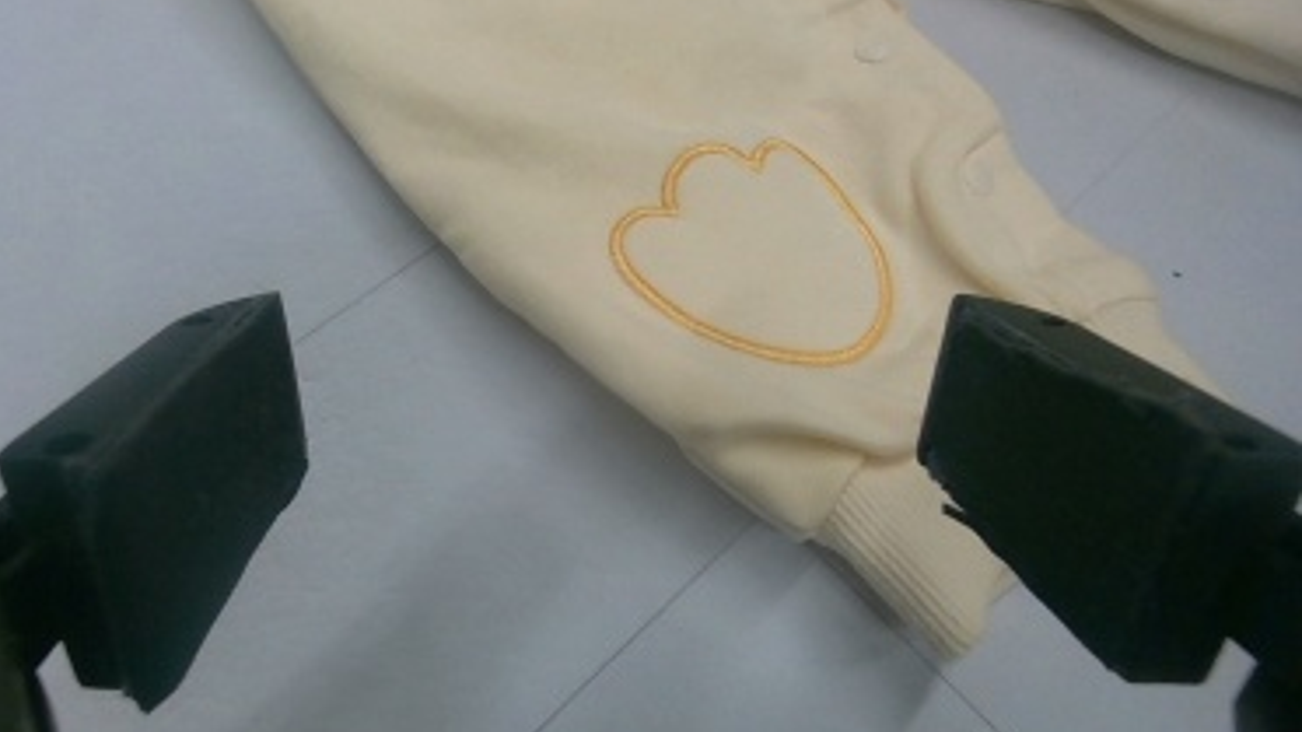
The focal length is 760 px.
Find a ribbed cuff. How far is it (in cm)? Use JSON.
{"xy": [911, 551], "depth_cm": 13.3}
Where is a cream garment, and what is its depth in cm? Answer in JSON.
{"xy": [705, 166], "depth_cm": 16.9}
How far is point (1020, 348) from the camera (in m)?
0.079
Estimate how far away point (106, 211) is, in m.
0.176
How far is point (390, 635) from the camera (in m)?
0.143
